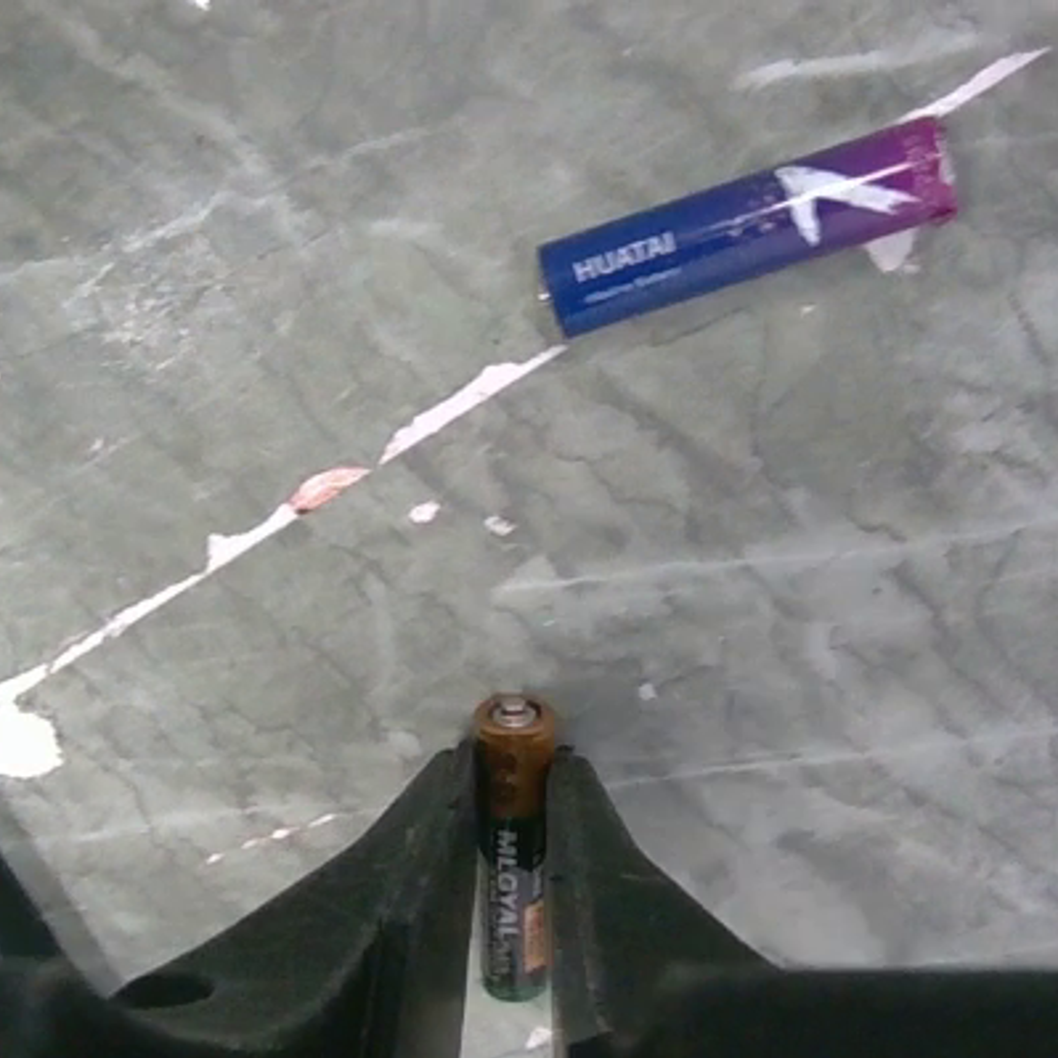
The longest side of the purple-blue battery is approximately 4.2 cm.
